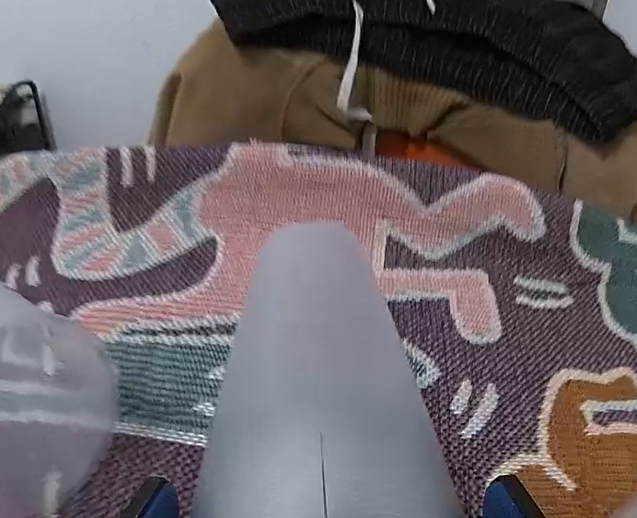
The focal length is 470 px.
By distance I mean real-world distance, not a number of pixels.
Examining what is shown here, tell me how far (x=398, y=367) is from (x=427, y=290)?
0.12 metres

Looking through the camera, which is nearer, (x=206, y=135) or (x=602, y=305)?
(x=602, y=305)

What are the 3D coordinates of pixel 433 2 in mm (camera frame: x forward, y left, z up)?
(431, -116, 279)

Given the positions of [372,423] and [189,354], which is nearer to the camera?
[372,423]

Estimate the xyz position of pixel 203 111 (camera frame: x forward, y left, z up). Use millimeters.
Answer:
(473, 121, 163)

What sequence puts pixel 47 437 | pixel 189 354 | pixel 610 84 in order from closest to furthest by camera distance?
pixel 47 437 → pixel 189 354 → pixel 610 84

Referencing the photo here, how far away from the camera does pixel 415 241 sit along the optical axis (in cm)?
28.0

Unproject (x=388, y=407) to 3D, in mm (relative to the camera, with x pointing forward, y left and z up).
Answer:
(117, -19, -39)

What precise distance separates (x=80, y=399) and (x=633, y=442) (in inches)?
10.05

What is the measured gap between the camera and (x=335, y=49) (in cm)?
45.9

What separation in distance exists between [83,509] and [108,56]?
1.66 m

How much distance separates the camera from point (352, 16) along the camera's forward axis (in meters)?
0.44

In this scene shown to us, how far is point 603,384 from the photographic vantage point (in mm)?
211

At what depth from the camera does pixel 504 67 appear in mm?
417

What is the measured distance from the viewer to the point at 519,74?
40.8 cm

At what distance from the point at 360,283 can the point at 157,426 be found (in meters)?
0.10

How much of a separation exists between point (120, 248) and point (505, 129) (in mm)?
358

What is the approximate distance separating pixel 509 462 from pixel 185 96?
463mm

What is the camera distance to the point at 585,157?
378 mm

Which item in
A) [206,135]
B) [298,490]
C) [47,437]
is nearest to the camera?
[298,490]

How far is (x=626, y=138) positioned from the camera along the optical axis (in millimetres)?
362

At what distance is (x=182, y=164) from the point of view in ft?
0.94

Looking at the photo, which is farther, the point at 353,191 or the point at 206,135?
the point at 206,135
